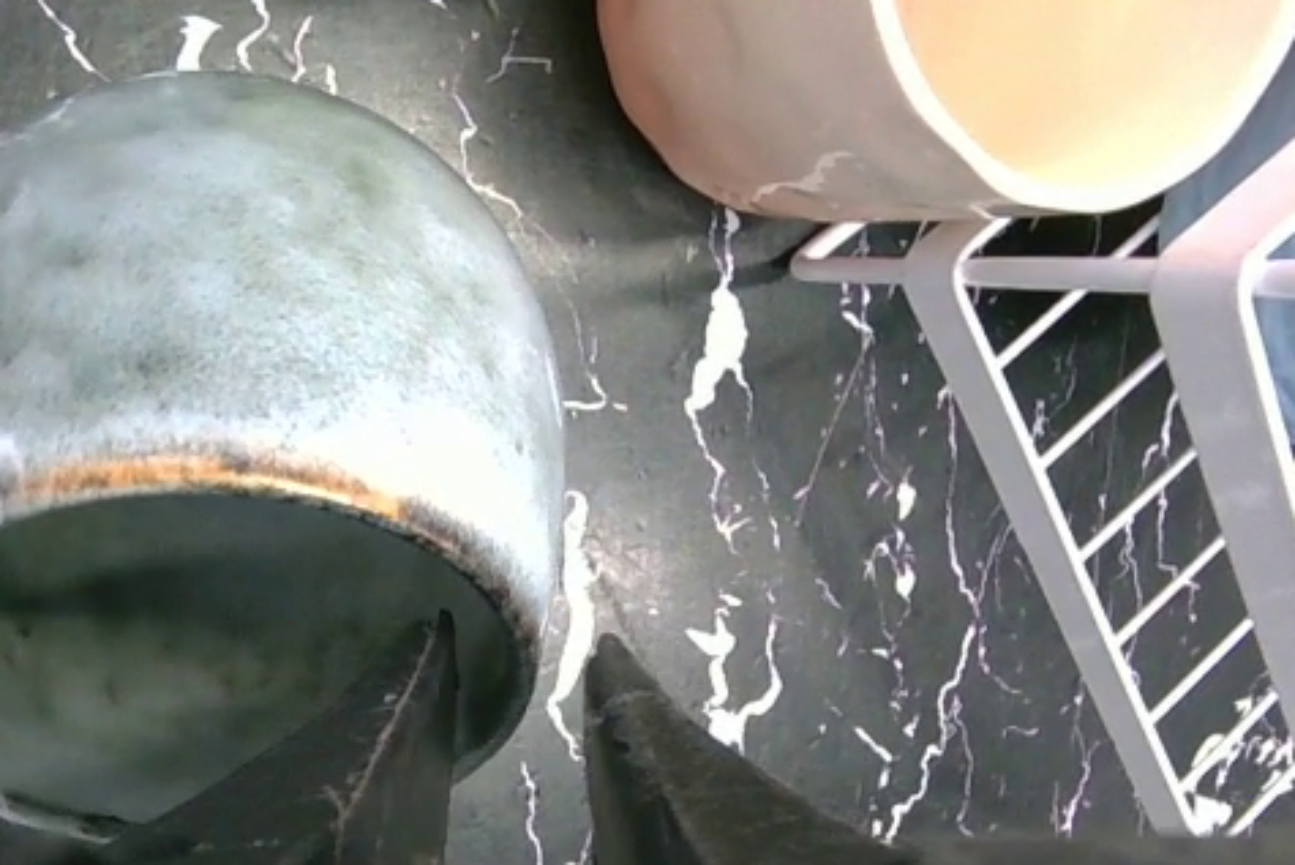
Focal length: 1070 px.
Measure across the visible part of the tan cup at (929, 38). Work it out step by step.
Physical size: about 11.1 cm
Opposite edges: (603, 38), (1290, 38)
Size in the image = 1290 - 603 = 687 px
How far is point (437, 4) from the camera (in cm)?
20.2
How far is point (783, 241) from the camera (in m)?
0.24
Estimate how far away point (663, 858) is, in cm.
7.4
